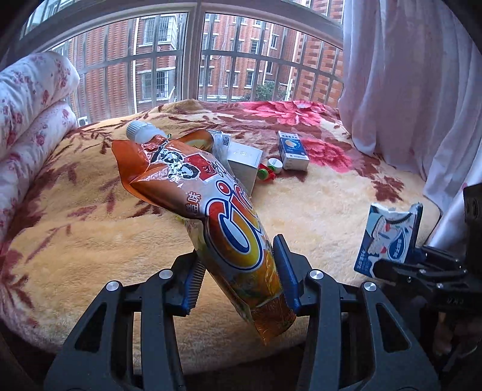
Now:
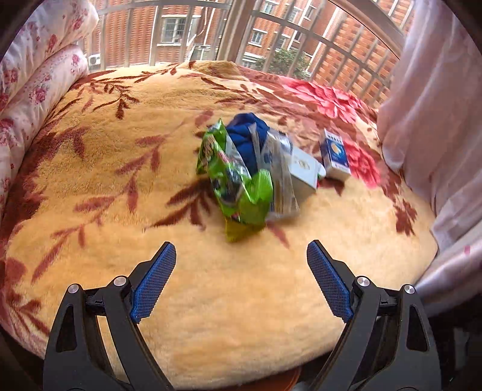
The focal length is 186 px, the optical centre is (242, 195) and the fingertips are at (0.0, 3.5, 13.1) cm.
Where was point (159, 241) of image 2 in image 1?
[124, 226]
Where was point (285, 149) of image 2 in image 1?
[220, 141]
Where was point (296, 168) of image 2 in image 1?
[236, 156]
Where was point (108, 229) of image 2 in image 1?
[89, 223]
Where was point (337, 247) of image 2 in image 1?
[296, 219]
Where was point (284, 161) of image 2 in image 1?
[220, 151]
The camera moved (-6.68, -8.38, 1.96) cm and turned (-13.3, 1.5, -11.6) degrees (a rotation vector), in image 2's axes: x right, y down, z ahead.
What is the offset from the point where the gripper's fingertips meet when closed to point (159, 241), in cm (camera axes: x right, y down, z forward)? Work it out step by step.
Same point in image 1: (124, 226)
Lens distortion: significant, but it mostly cancels in the depth
With the camera's turn undone = (124, 226) rotated by (13.3, -1.5, 11.6) degrees = (117, 158)
Disparity in y = 158 - 241 = -83 px
Pixels from centre = 158 - 195 = -37 px
Depth = (focal length * move down - pixels from centre * move ahead) / disparity = (186 * (-8.38) - (-37) * 1.96) / (-83) = (-1558.68 - (-72.52)) / (-83) = -1486.16 / (-83) = 17.9 cm
Right of the camera ~ -8.9 cm
Down from the camera ~ 4.9 cm
Offset = (right, down, depth) - fingertips = (-8.9, 4.9, 17.9) - (0.0, 3.5, 13.1) = (-8.9, 1.4, 4.8) cm
If I closed now, would that point be between the fingertips? no
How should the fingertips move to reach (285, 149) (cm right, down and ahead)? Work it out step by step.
Same point in image 1: (220, 141)
Lens distortion: small
With the camera's turn undone = (220, 141) rotated by (13.3, -1.5, 11.6) degrees = (230, 85)
Disparity in y = 85 - 149 = -64 px
Pixels from centre = 85 - 195 = -110 px
Depth = (focal length * move down - pixels from centre * move ahead) / disparity = (186 * (-8.38) - (-110) * 1.96) / (-64) = (-1558.68 - (-215.6)) / (-64) = -1343.08 / (-64) = 21.0 cm
Right of the camera ~ 5.0 cm
Down from the camera ~ -5.5 cm
Offset = (right, down, depth) - fingertips = (5.0, -5.5, 21.0) - (0.0, 3.5, 13.1) = (5.0, -9.0, 7.9) cm
If I closed now, would that point be between the fingertips? no
